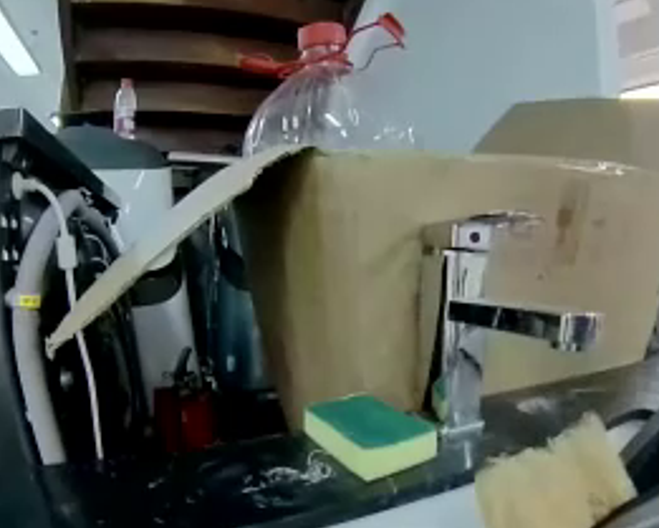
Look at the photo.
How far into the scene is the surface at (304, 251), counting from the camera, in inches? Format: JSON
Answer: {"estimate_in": 13.3}
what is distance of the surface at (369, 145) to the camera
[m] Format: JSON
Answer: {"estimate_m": 0.447}
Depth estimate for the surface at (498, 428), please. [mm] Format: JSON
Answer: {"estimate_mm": 283}
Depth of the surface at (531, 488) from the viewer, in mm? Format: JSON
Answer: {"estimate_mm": 116}
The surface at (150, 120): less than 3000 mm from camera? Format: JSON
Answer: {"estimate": true}
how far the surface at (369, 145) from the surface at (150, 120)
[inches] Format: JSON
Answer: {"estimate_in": 75.3}
